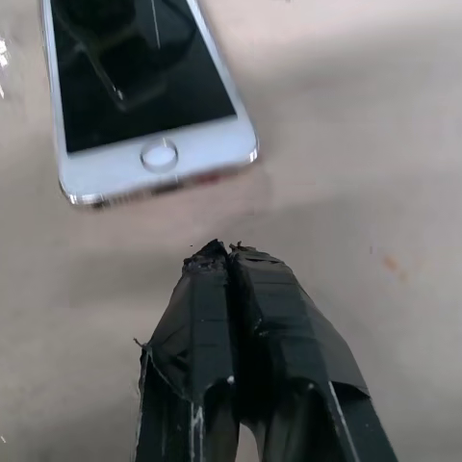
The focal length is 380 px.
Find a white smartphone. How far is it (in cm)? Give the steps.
Location: (150, 135)
Opposite edges: (52, 104), (232, 84)
Size in pixels = √((232 - 52)² + (104 - 84)²) = 181 px
Real size ≈ 6.4 cm
Distance = focal length · real size / size in pixels = 380 · 6.4 / 181 = 13.4 cm
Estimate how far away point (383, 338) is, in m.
0.10
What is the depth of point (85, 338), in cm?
10.3
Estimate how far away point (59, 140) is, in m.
0.13
